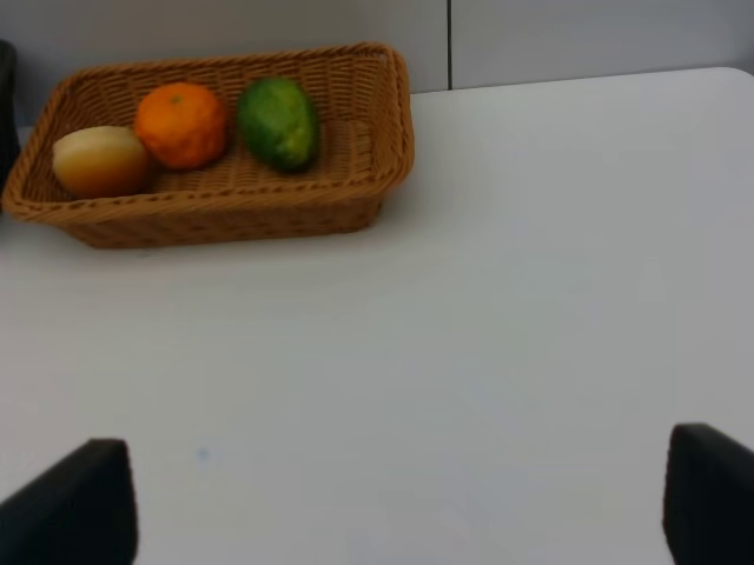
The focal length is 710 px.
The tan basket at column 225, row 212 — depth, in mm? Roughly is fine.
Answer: 491
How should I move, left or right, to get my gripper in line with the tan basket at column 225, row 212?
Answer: left
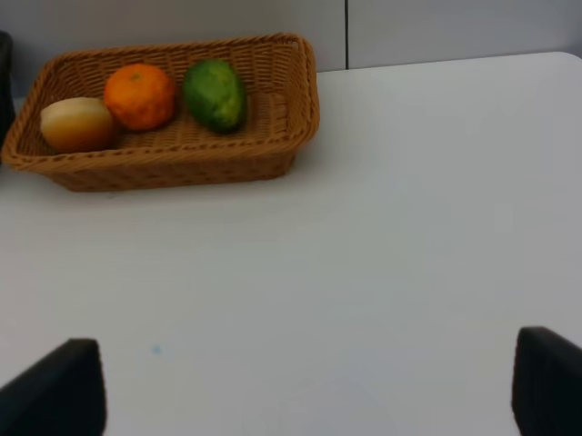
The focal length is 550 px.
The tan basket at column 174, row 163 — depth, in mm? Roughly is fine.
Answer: 491
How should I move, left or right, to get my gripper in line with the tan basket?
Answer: left
